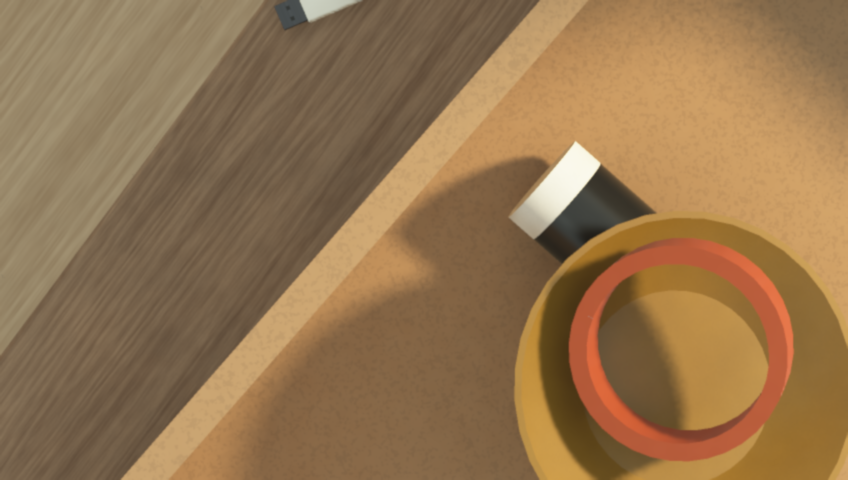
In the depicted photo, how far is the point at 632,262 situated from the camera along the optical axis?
804 millimetres

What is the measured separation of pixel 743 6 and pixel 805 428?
0.649ft

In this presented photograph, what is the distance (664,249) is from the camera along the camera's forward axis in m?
0.799

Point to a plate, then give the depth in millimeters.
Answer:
(685, 360), 848 millimeters

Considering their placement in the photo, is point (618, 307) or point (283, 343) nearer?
point (283, 343)

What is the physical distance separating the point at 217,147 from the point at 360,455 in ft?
0.519

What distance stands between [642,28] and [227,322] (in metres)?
0.236

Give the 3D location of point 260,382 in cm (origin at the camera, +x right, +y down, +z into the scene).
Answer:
(-7.6, 6.6, 90.3)

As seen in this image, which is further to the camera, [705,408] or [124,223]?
[124,223]

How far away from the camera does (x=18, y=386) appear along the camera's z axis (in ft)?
2.972

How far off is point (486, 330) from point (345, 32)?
153mm

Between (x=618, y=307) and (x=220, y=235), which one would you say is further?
(x=220, y=235)

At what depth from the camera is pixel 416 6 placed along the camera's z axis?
0.899m

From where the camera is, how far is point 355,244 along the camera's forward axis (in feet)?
2.404

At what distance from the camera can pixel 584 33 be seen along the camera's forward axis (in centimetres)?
89.6

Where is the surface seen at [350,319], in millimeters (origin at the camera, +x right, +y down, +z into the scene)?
(-34, 37, 901)

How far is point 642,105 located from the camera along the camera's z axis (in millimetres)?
897

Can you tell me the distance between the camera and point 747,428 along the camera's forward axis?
800 millimetres
